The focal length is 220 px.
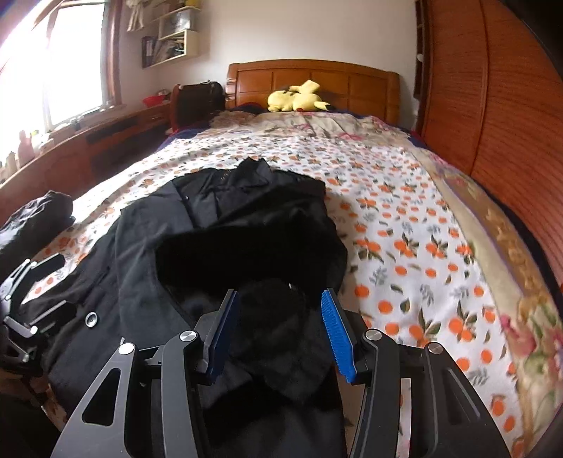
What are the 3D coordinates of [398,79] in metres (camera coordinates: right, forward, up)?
(0.986, 1.252, 1.356)

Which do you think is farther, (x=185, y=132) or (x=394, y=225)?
(x=185, y=132)

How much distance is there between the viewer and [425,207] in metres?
0.42

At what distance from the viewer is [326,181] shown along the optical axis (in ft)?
1.80

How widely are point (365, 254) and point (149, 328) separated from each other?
321 millimetres

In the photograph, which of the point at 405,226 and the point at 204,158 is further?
the point at 204,158

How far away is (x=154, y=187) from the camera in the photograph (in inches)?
21.36

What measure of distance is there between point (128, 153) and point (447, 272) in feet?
5.97

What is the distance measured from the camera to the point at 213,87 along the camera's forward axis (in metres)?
1.34

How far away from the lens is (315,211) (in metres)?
0.36

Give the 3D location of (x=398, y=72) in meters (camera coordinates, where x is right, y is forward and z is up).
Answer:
(1.012, 1.249, 1.450)

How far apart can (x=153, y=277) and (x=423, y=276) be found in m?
0.40

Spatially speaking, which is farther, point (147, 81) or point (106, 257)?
point (147, 81)

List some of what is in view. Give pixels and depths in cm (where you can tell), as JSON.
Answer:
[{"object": "wooden headboard", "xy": [334, 81], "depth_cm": 139.0}, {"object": "bed", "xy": [405, 226], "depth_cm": 38.5}, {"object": "window", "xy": [60, 70]}, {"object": "yellow plush toy", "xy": [297, 99], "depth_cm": 138.3}]

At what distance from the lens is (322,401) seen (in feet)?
0.43

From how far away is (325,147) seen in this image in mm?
824

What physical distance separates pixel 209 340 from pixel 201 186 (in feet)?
1.63

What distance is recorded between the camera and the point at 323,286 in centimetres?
26.0
